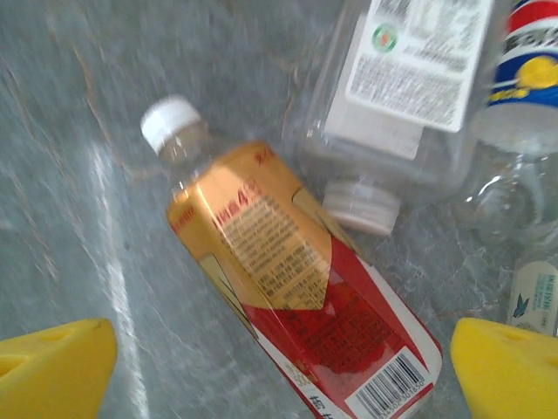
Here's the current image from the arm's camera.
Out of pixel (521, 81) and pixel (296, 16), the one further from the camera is pixel (296, 16).
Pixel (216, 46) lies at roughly 8.7 inches from the camera.
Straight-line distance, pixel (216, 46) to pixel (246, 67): 0.9 inches.
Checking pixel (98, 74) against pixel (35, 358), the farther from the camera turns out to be pixel (98, 74).
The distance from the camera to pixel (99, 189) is 8.3 inches.
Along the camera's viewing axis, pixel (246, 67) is 8.6 inches out.
